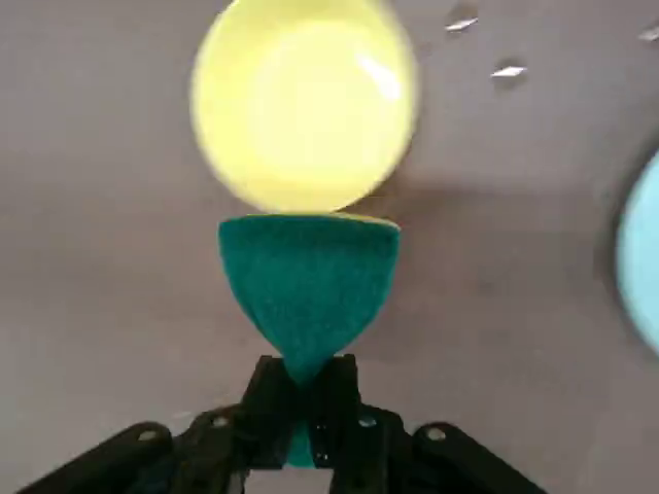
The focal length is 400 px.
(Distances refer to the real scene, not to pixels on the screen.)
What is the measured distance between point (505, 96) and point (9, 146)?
369mm

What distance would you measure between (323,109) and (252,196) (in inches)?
2.73

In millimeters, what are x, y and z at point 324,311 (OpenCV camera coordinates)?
(-3, 19, 129)

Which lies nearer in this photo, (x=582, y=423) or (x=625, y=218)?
(x=625, y=218)

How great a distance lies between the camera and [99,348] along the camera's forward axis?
0.352 meters

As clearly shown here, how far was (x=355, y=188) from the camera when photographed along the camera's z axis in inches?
8.55

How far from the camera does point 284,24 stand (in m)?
0.224

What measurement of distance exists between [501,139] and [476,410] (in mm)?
182

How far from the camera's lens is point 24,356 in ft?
1.247

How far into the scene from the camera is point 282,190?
24.2 cm

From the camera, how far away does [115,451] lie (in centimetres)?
8.9

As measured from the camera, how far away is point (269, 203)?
8.90 inches

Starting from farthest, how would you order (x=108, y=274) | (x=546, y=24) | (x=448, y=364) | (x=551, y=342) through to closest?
(x=108, y=274) > (x=448, y=364) > (x=551, y=342) > (x=546, y=24)

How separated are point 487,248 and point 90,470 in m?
0.225

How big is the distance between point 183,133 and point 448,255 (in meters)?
0.198

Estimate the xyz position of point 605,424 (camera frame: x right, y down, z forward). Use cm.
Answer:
(17.8, 11.3, 25.7)

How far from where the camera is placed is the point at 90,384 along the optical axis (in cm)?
36.7

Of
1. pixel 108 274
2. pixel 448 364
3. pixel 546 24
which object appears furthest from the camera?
pixel 108 274

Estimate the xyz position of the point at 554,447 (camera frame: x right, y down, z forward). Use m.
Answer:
(0.152, 0.134, 0.270)

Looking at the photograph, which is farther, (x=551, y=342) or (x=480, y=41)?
(x=551, y=342)

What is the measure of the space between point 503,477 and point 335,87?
0.703 feet

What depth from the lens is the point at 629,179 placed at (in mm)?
217
